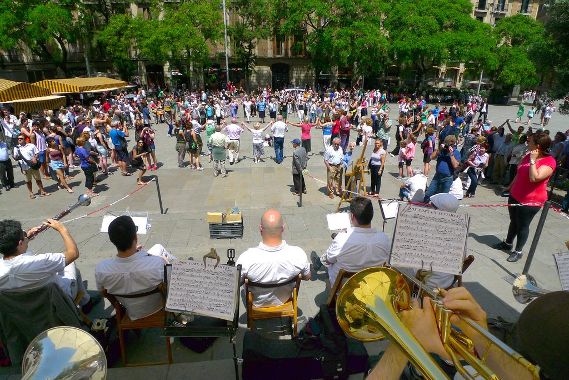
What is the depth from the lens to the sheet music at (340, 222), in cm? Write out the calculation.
Opposite edges: (327, 221), (350, 221)
Physical span across the view ≈ 34.4 cm
Apparent span = 350 - 327 = 23 px
Focal length ≈ 320 px
Depth = focal length * physical span / apparent span = 320 * 34.4 / 23 = 478.6 cm
